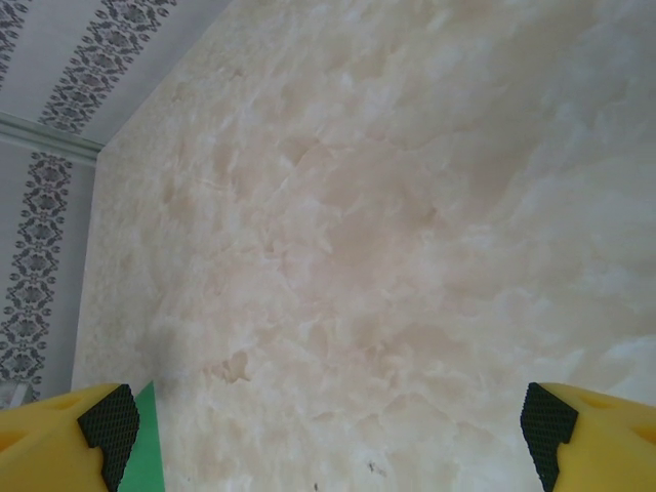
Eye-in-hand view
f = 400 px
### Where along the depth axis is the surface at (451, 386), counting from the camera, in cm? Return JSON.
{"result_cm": 21.6}

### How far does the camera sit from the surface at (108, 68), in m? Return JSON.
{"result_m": 0.622}

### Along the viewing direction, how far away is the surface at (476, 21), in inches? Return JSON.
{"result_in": 9.5}

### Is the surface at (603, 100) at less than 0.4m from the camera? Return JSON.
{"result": true}

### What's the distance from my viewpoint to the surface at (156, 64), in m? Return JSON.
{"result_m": 0.610}

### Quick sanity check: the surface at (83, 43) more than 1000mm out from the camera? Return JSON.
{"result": false}

